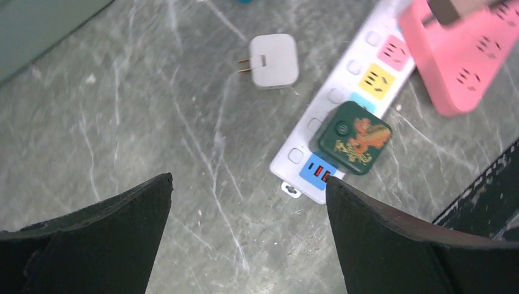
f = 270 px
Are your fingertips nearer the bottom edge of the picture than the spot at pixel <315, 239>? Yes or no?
no

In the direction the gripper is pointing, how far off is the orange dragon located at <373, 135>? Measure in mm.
around 86 mm

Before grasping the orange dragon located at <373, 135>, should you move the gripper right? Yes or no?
yes

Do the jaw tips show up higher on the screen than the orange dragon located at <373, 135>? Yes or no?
no

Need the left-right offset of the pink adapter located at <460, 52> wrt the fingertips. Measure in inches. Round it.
right: 9 in

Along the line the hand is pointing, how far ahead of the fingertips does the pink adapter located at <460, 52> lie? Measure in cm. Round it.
around 18 cm

